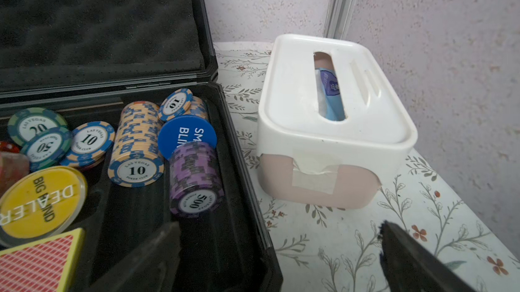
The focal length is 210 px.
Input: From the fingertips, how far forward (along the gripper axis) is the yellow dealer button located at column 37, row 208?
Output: Roughly 0.041 m.
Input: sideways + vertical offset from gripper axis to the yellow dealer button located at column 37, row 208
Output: Left by 0.173 m / down by 0.032 m.
